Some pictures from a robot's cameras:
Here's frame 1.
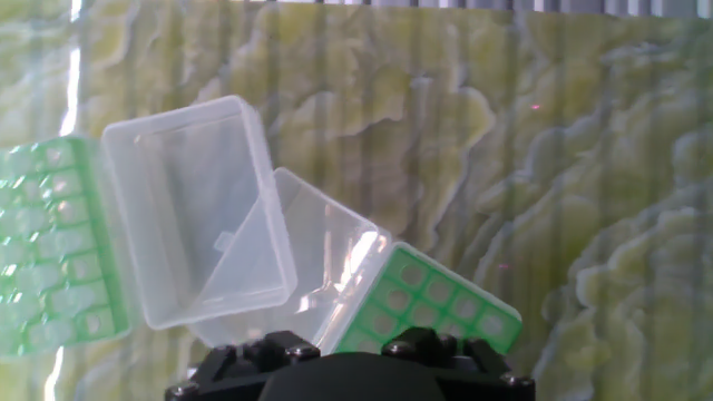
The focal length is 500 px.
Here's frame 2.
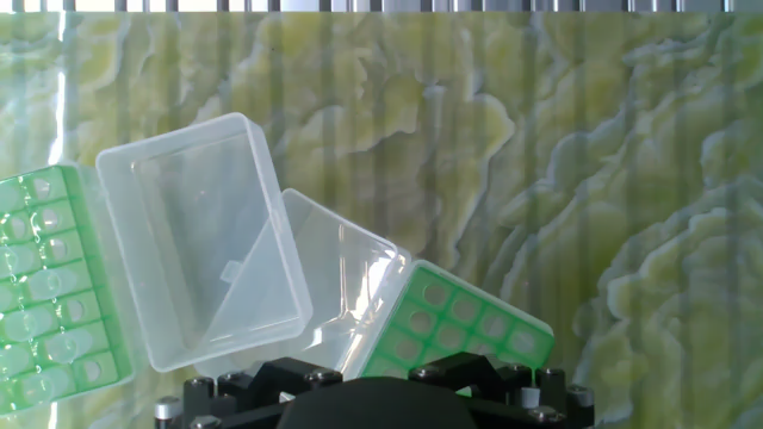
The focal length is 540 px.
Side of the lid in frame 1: left.
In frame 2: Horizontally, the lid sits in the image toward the left.
